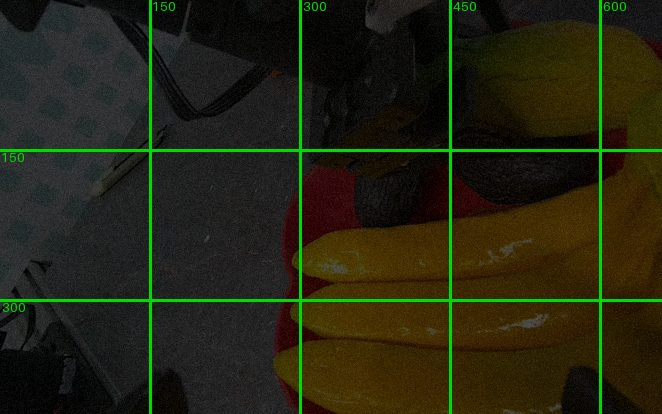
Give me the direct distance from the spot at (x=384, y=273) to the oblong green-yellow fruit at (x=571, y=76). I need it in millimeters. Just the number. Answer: 134
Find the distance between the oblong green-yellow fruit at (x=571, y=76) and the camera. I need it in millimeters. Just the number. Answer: 159
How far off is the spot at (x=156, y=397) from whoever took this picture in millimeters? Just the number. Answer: 92
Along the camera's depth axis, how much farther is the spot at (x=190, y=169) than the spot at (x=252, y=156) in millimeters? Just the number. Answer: 70
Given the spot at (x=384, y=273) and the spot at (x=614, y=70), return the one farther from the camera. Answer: spot at (x=384, y=273)
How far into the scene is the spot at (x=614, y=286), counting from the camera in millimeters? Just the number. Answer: 151
